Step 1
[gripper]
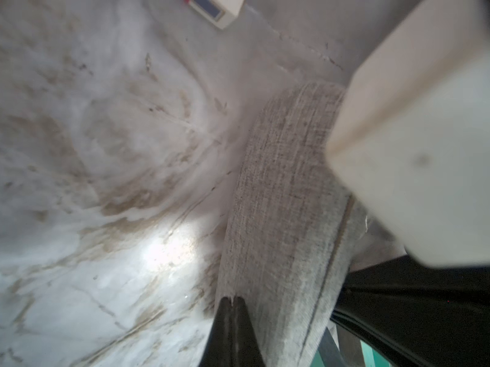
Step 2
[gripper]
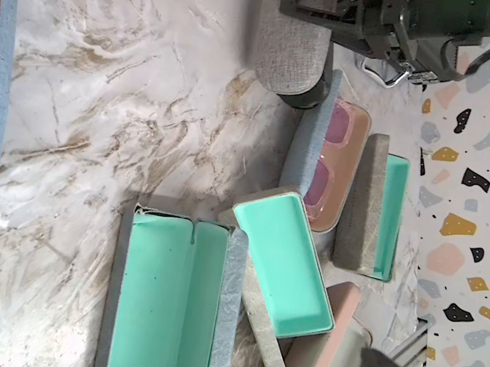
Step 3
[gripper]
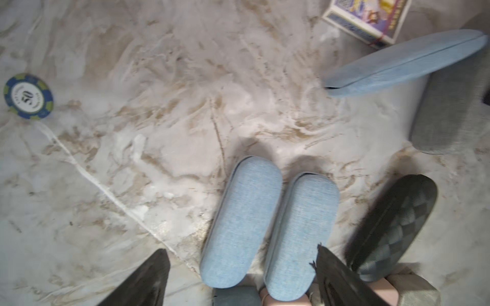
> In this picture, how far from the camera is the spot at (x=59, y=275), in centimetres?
20cm
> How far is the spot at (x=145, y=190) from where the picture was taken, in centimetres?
20cm
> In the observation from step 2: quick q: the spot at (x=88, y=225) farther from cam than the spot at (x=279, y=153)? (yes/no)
No
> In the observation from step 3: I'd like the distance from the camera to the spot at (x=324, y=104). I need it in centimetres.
22cm
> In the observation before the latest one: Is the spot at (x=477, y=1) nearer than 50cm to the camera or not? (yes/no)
Yes
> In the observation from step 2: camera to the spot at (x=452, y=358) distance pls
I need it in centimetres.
84cm
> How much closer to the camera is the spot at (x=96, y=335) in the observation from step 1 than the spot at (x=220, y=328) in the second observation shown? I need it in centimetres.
17cm
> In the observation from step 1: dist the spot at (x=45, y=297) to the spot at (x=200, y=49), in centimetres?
13cm
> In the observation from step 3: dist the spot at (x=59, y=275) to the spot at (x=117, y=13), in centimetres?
28cm
